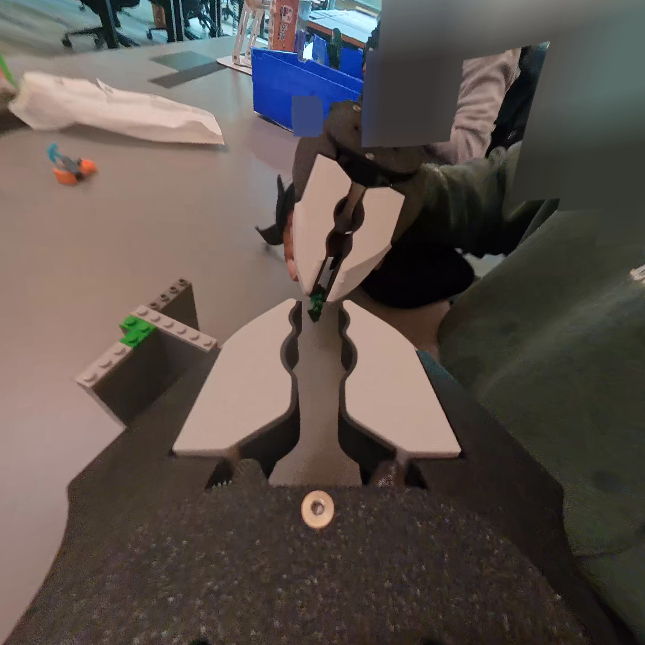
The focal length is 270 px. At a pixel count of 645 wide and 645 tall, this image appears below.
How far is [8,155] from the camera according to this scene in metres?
0.303

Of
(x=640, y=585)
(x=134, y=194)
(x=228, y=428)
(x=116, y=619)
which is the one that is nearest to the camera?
(x=116, y=619)

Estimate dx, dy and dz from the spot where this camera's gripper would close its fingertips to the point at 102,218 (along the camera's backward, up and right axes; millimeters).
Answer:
(-136, 98, -225)

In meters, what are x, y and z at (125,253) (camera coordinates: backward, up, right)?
(-0.258, 0.066, -0.187)

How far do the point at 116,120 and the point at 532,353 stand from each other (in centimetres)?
53.7

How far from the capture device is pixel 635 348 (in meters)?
0.142

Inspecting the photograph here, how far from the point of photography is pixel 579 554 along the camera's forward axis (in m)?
0.134

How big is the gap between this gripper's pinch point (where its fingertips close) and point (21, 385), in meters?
0.197

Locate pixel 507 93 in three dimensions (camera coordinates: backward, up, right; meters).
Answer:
(-0.804, 0.681, 0.549)

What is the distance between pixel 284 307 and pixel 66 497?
0.156 metres

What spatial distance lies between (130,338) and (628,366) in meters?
0.258

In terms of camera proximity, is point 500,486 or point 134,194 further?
point 134,194

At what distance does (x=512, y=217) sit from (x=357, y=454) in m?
0.375

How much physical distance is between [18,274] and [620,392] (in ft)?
1.352

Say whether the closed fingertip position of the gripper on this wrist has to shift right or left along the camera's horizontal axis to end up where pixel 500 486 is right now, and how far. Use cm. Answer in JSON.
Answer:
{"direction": "right", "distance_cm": 3.9}

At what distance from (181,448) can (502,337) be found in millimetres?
241

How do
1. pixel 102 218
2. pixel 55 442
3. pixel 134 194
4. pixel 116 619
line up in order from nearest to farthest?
pixel 116 619 < pixel 55 442 < pixel 102 218 < pixel 134 194

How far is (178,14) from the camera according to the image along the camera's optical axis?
283.0 centimetres

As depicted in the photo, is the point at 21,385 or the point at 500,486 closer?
the point at 500,486

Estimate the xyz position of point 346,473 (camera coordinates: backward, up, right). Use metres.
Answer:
(-0.186, -0.104, 0.017)

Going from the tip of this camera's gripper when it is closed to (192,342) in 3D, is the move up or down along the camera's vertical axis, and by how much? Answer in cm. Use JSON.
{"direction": "down", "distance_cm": 2.0}

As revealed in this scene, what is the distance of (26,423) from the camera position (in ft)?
0.524

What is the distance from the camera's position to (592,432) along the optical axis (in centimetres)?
14.3

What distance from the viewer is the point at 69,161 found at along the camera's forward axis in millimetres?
286

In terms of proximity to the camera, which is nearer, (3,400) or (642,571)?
(642,571)

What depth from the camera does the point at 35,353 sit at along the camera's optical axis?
18.5 centimetres

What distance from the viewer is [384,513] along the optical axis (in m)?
0.049
